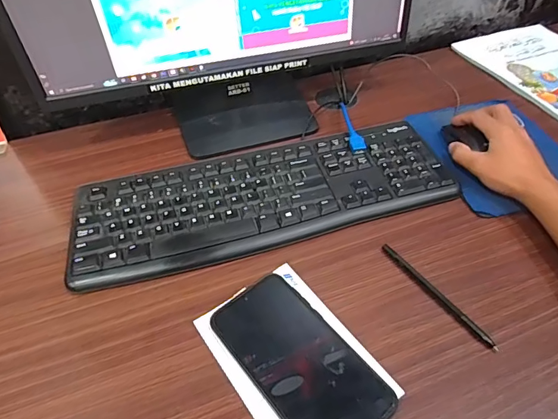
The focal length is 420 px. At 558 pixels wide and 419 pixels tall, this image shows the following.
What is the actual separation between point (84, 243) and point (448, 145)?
0.447 metres

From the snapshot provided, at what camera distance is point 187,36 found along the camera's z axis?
0.516 metres

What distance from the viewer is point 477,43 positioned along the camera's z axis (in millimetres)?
738

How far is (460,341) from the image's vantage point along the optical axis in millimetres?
375

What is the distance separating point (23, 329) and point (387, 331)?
0.338 m

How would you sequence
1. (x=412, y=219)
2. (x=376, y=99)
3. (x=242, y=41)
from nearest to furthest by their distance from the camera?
1. (x=412, y=219)
2. (x=242, y=41)
3. (x=376, y=99)

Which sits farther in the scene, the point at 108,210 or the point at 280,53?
the point at 280,53

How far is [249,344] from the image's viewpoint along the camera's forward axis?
0.370m

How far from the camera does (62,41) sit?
1.585 feet

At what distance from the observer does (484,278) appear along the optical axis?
41.4 centimetres

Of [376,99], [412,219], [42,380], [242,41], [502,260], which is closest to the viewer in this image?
[42,380]

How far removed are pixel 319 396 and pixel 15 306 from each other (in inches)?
12.19

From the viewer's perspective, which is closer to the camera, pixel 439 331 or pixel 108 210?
pixel 439 331

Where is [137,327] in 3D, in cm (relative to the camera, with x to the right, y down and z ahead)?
(-13.0, 10.8, 40.5)

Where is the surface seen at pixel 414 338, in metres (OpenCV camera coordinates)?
(0.124, 0.116, 0.380)

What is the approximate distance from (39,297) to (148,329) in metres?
0.124

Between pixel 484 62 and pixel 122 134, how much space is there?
61.4 centimetres

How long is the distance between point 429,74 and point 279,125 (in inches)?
10.37

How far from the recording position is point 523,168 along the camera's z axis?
449 mm

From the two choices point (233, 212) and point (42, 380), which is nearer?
point (42, 380)

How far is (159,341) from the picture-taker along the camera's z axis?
39.4 cm

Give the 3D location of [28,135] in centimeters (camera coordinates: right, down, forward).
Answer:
(-37.9, -11.5, 65.3)

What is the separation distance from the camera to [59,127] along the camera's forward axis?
2.194 ft
